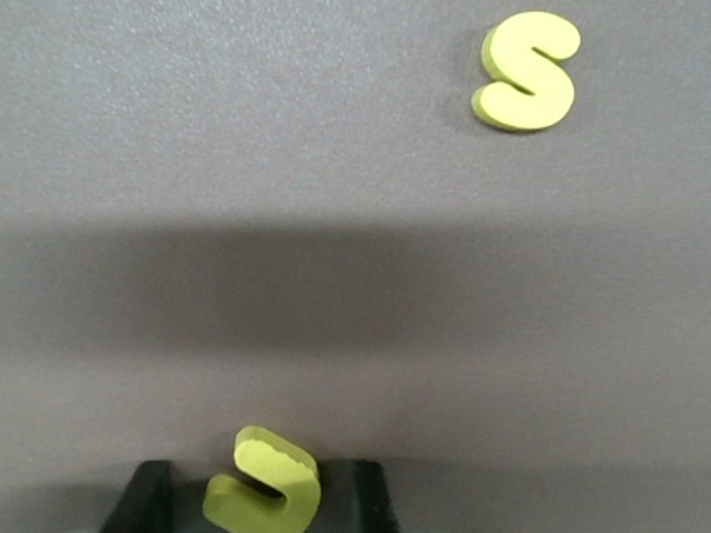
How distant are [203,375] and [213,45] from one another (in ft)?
0.245

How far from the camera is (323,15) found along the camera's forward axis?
0.141m

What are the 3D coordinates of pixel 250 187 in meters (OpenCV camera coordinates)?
(-0.024, -0.018, 0.144)

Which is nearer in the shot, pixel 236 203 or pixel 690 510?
pixel 236 203

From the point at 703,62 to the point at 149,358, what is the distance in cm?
14.3

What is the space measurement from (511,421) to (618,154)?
68mm

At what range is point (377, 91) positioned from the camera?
144 mm

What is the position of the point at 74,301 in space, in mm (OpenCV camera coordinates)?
(-64, 8, 144)

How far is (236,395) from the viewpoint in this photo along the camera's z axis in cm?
15.1

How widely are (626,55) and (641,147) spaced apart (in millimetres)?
21

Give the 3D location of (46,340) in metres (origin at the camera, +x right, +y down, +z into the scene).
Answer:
(-0.071, 0.017, 0.144)

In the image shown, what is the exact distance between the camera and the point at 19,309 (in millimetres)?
142

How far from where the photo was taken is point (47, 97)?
0.136 meters

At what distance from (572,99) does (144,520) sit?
13.2 cm

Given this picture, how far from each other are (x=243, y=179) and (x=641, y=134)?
9.1 centimetres

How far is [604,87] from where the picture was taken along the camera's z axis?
0.493 ft

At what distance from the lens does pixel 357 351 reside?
0.153 metres

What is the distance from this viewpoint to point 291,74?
142 mm

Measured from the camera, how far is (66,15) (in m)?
0.134
